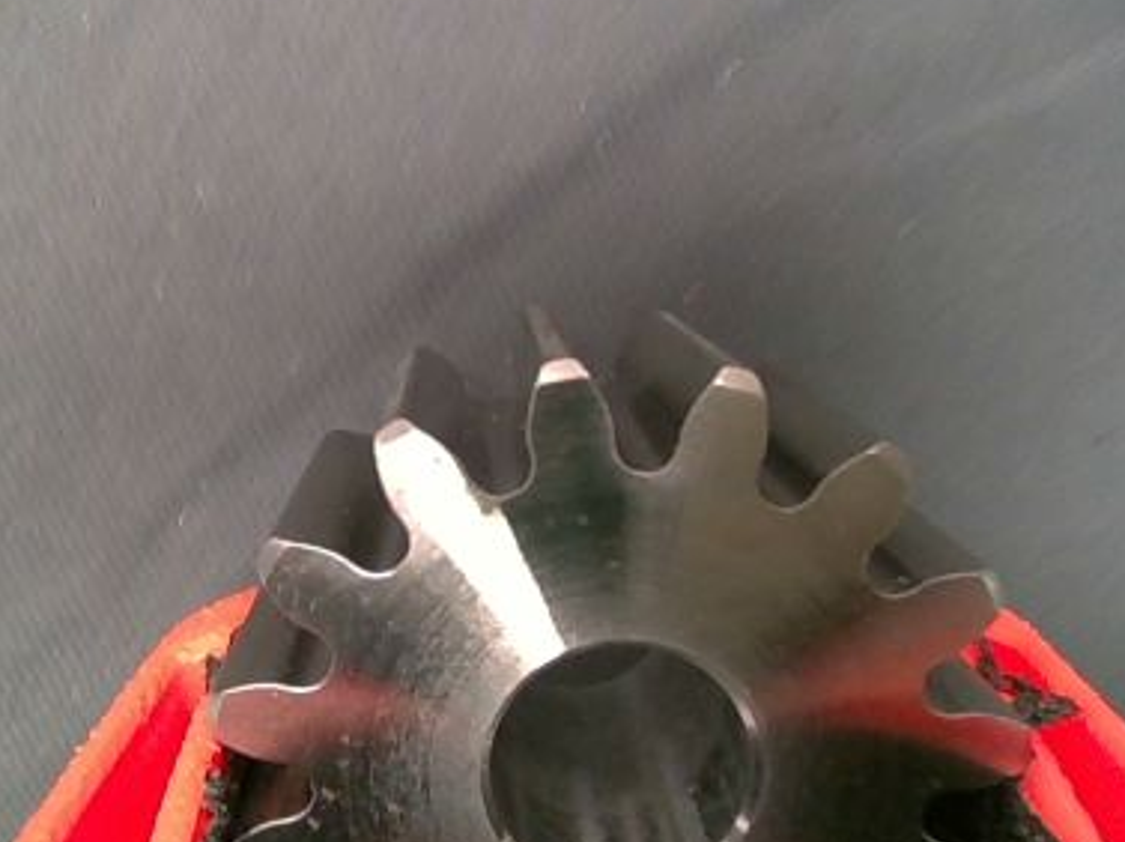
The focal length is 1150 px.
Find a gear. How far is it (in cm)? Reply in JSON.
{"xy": [643, 631], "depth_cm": 6.8}
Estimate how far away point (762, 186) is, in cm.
10.6
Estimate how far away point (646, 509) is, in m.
0.067
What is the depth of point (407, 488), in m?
0.067
